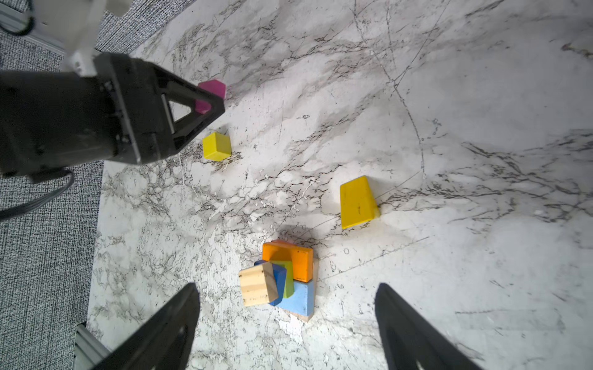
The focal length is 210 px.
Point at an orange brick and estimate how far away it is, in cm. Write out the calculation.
Pixel: (279, 251)
Endpoints: (262, 253), (312, 266)
Size in the image = sqrt((312 - 262)**2 + (266 - 253)**2) = 52 px
Physical size ~ 5.9 cm
Depth = focal length * physical size / size in the image = 210 * 5.9 / 52 = 23.8 cm
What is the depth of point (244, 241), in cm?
29.1
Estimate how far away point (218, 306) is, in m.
0.30
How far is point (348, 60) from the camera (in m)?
0.24
